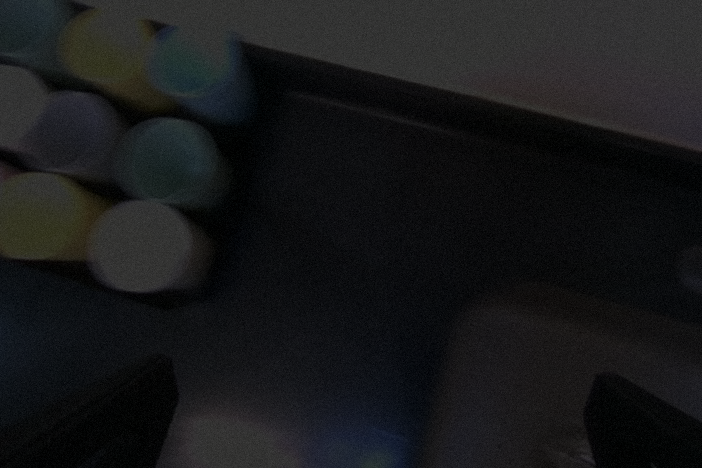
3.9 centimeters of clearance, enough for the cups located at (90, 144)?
no
